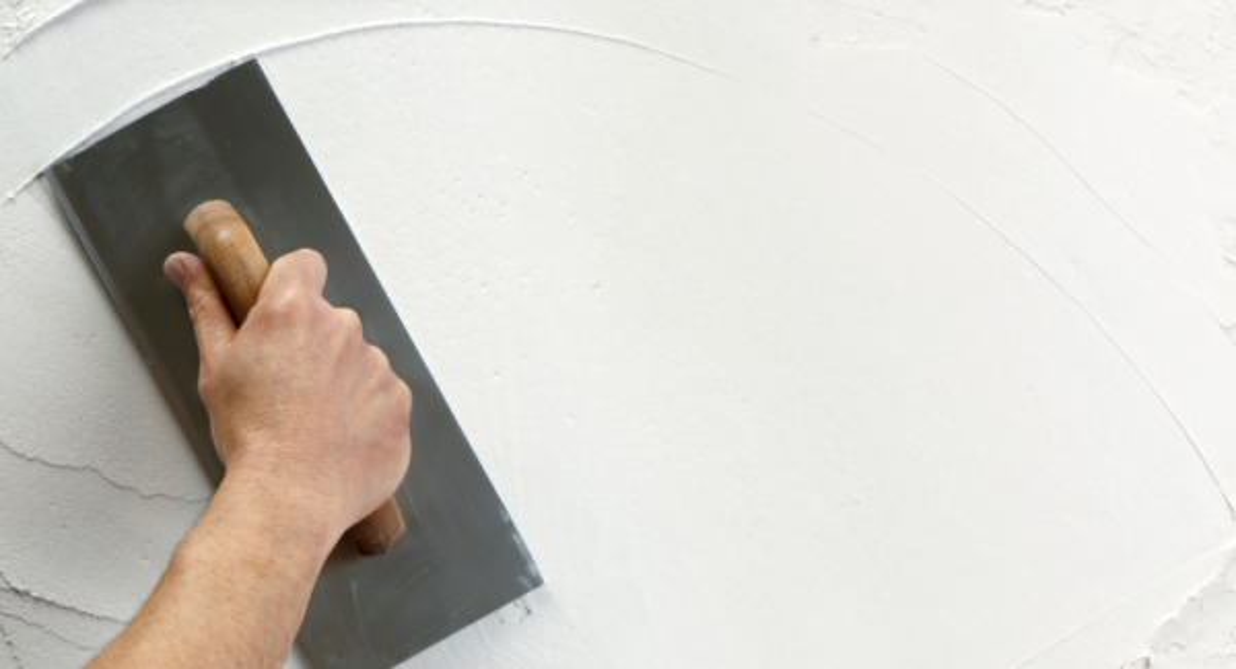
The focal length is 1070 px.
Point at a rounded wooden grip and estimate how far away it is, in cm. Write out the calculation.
Pixel: (239, 295)
Edges: (202, 204), (388, 550)
Size in pixels = √((388 − 202)² + (550 − 204)²) = 393 px
Actual size ≈ 13.5 cm
Distance from the camera = focal length × actual size ÷ size in pixels = 1070 × 13.5 ÷ 393 = 36.8 cm
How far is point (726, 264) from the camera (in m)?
0.436
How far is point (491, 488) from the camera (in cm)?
41.4
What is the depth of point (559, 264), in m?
0.425
